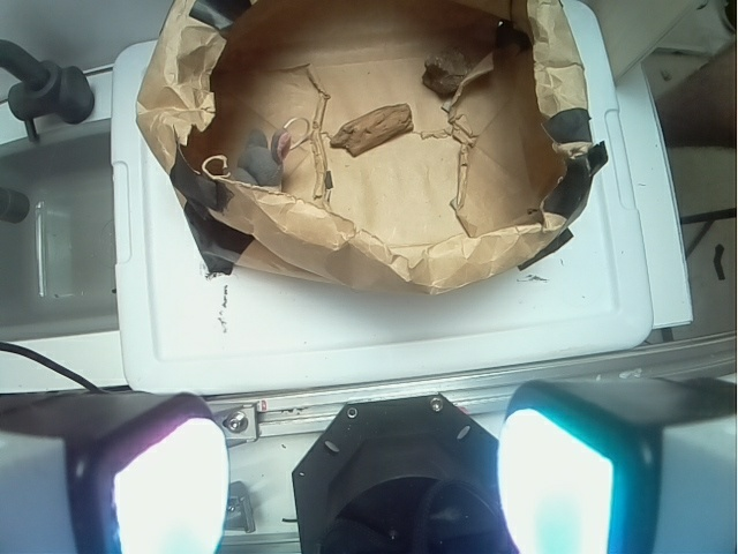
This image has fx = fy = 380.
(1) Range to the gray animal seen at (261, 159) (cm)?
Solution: about 25.5 centimetres
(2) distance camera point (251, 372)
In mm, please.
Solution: about 283 millimetres
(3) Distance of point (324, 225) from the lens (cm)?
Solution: about 19.7 centimetres
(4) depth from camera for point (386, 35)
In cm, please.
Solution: about 29.0 centimetres
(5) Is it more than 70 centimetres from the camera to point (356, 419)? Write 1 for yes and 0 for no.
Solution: 0
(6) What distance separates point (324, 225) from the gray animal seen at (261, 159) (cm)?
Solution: about 9.2 centimetres
